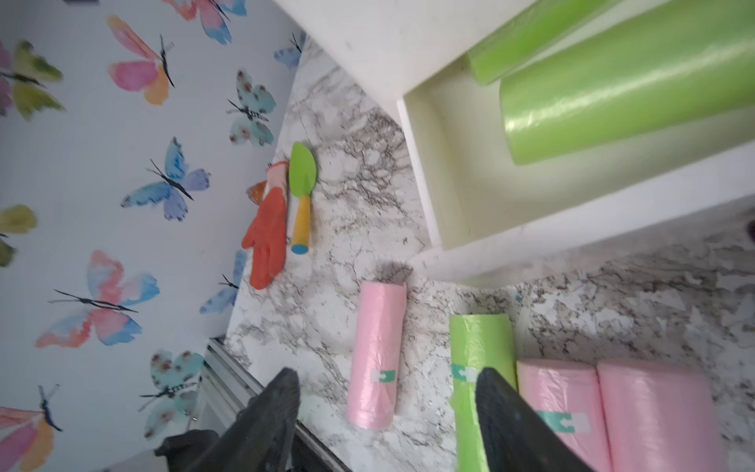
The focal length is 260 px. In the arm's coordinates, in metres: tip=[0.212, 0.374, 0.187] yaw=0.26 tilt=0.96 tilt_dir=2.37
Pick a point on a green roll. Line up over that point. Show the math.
Green roll: at (482, 348)
Spot straight below the gripper: (489, 356)
Offset right in the image ~ -0.004 m
Offset up in the image ~ 0.005 m
Image right, in the arm's axes = (cos(yaw), sin(yaw)) = (cos(0.26), sin(0.26)) = (0.966, 0.257)
Image up, in the arm's axes = (-sin(yaw), cos(yaw)) = (-0.257, 0.966)
Move = offset right * image right + offset up * image up = -0.004 * (0.966, 0.257) + 0.005 * (-0.257, 0.966) = (-0.005, 0.004) m
New position = tip + move = (0.212, 0.374) + (-0.005, 0.004) = (0.207, 0.378) m
Length of the move = sqrt((-0.005)**2 + 0.004**2) = 0.006 m
Lined up before moving (within 0.02 m)? 0.006 < 0.02, so yes
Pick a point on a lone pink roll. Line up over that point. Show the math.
Lone pink roll: at (375, 356)
Spot straight below the gripper: (489, 356)
Offset right in the image ~ -0.110 m
Offset up in the image ~ -0.007 m
Image right, in the arm's axes = (cos(yaw), sin(yaw)) = (cos(0.26), sin(0.26)) = (0.966, 0.257)
Image up, in the arm's axes = (-sin(yaw), cos(yaw)) = (-0.257, 0.966)
Move = offset right * image right + offset up * image up = -0.110 * (0.966, 0.257) + (-0.007) * (-0.257, 0.966) = (-0.104, -0.035) m
New position = tip + move = (0.212, 0.374) + (-0.104, -0.035) = (0.108, 0.339) m
Length of the move = sqrt((-0.104)**2 + (-0.035)**2) = 0.110 m
Lined up before moving (within 0.02 m)? 0.110 >= 0.02, so no
